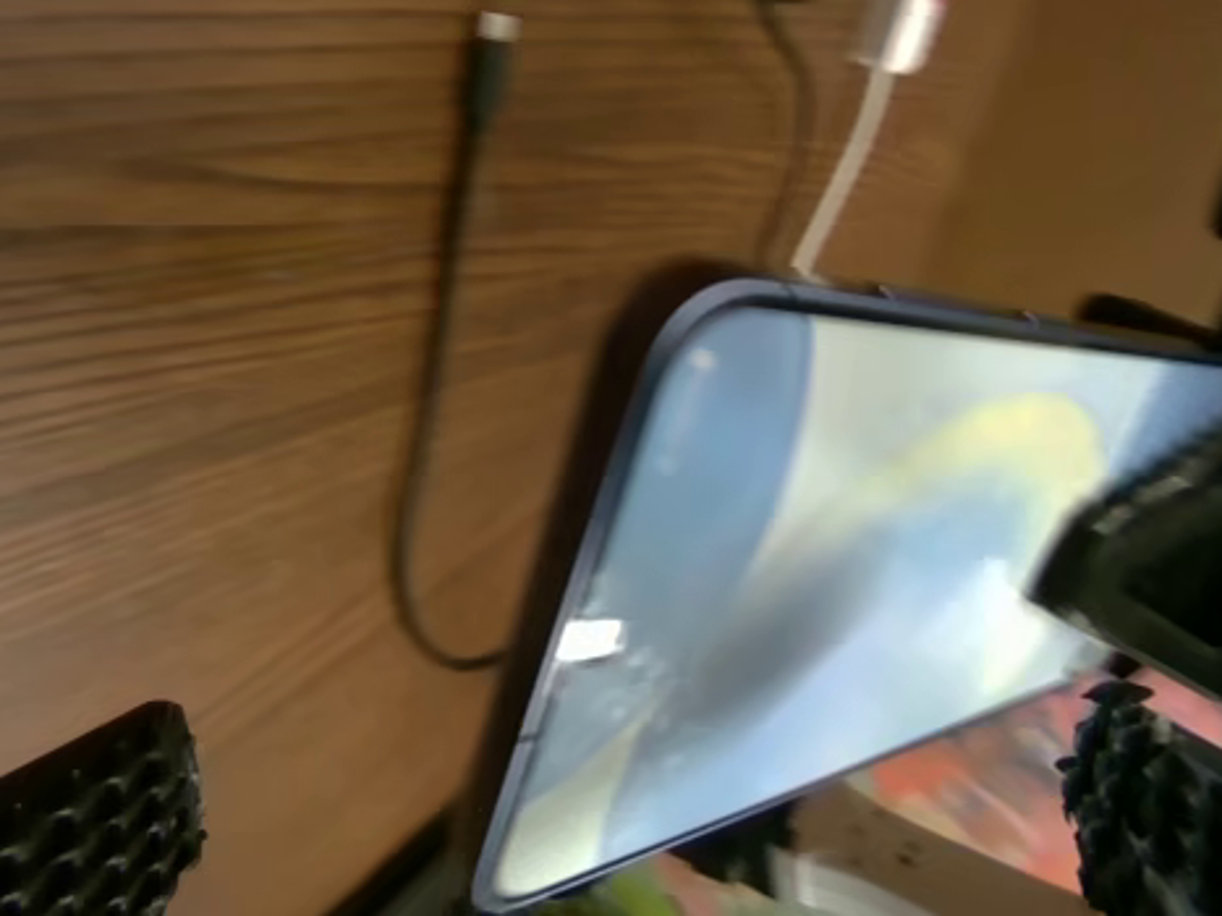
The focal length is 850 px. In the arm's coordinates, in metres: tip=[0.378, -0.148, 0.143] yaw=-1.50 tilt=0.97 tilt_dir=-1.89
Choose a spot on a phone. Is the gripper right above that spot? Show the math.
Phone: pixel (783, 624)
Going straight down, the gripper lands at: (601, 747)
Offset right in the picture ~ 0.023 m
Offset up in the picture ~ 0.006 m
Picture right, in the arm's axes = (cos(yaw), sin(yaw)) = (cos(-1.50), sin(-1.50)) = (0.071, -0.997)
Picture up, in the arm's axes = (-sin(yaw), cos(yaw)) = (0.997, 0.071)
Move = offset right * picture right + offset up * picture up = 0.023 * (0.071, -0.997) + 0.006 * (0.997, 0.071) = (0.008, -0.023) m
Goal = tip + move = (0.378, -0.148) + (0.008, -0.023) = (0.386, -0.171) m
Length of the move = sqrt(0.008**2 + (-0.023)**2) = 0.024 m
Lined up (within 0.02 m)? 0.024 >= 0.02, so no
